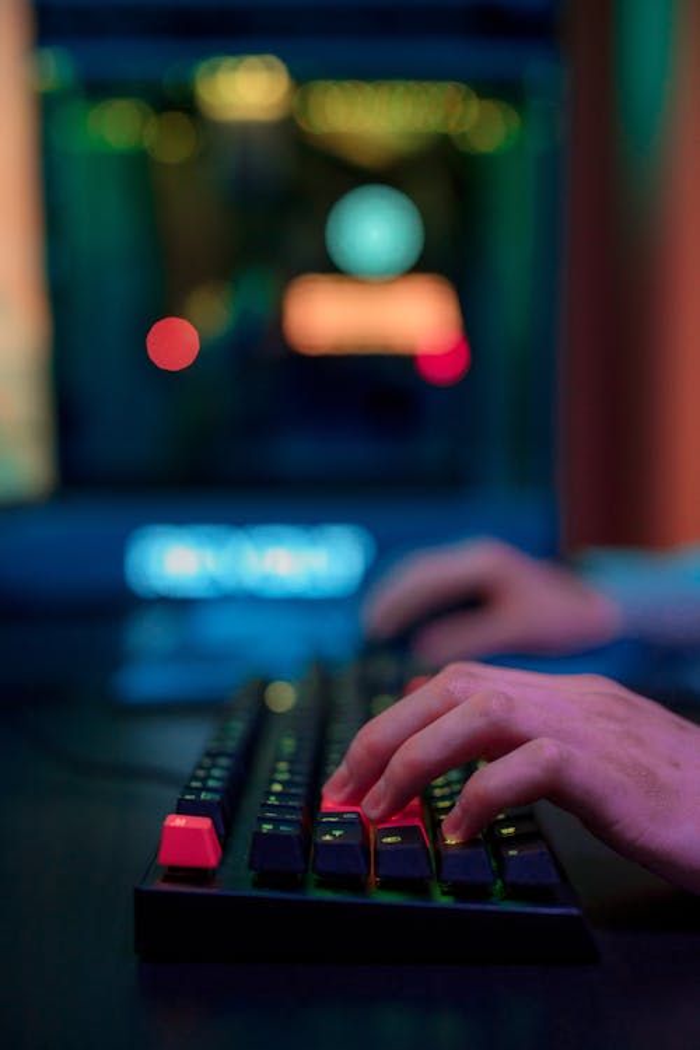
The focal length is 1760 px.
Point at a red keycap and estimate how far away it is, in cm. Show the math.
Location: (189, 842)
Opposite edges: (161, 835), (220, 851)
Span in the image = √((220 − 161)² + (851 − 835)²) = 61 px
Real span ≈ 1.8 cm
Depth = focal length × real span ÷ span in the image = 1760 × 1.8 ÷ 61 = 51.9 cm
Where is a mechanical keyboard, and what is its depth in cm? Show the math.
Location: (332, 856)
Opposite edges: (172, 809), (580, 910)
Span in the image = √((580 − 172)² + (910 − 809)²) = 420 px
Real span ≈ 12.4 cm
Depth = focal length × real span ÷ span in the image = 1760 × 12.4 ÷ 420 = 52.0 cm
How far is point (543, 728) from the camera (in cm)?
54.3
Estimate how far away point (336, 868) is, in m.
0.517
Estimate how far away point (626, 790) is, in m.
0.532
